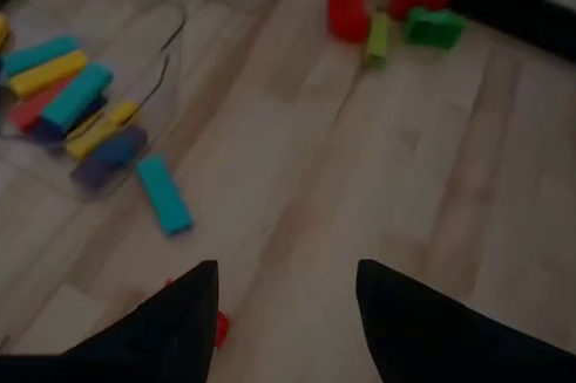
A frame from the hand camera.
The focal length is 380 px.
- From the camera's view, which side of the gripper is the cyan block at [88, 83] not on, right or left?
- right
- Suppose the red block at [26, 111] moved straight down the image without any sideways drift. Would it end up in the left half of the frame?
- yes
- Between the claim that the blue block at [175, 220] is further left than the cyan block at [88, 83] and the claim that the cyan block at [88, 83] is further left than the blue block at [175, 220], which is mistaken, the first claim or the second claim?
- the first claim
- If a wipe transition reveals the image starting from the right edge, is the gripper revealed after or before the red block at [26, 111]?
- before
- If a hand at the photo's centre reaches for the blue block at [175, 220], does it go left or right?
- left
